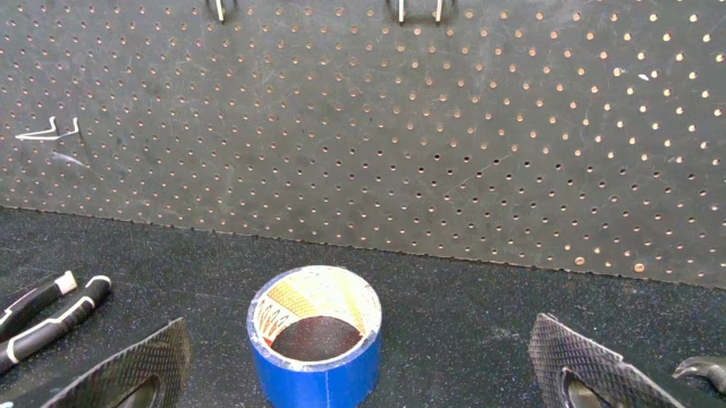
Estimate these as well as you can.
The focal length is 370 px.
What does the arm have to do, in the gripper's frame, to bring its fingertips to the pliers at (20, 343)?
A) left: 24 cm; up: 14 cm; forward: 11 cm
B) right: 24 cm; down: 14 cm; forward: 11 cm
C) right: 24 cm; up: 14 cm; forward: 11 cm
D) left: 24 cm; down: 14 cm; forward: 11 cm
D) left: 24 cm; down: 14 cm; forward: 11 cm
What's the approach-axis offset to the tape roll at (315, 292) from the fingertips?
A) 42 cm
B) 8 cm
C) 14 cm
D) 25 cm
C) 14 cm
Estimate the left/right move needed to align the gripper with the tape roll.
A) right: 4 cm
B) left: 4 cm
B) left: 4 cm
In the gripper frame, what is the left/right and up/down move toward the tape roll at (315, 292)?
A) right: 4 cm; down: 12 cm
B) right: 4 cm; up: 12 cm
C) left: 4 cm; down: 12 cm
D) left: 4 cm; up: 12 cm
C) left: 4 cm; down: 12 cm
